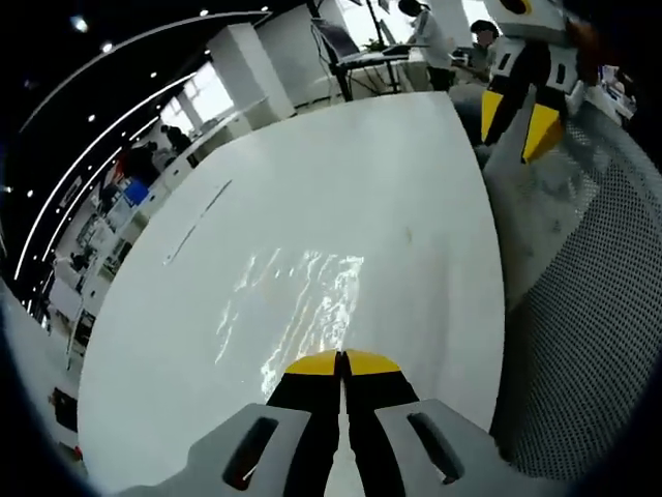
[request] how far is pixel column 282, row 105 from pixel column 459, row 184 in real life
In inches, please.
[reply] 189.4
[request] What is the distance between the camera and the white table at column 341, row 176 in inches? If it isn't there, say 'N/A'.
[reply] 13.6
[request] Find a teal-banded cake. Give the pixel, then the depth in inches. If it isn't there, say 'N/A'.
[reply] N/A
